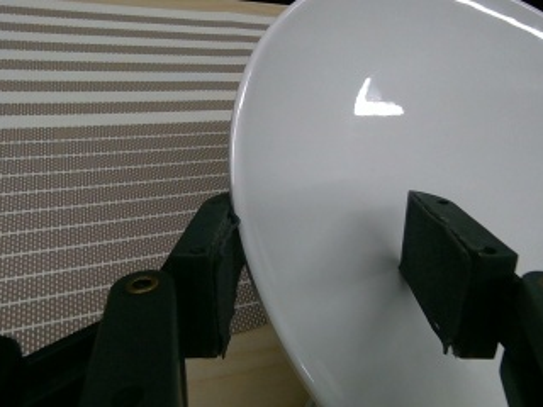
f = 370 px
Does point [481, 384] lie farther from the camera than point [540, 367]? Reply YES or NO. YES
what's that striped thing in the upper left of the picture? it's a woven placemat with light and brownish stripes.
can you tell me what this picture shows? a black gripper has its fingers on either side of the rim of a glossy white plate, with a striped placemat and a light wood surface behind it.
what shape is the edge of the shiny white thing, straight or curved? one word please curved
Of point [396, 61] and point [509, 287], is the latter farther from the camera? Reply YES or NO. NO
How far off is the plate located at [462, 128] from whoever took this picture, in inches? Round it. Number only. 6
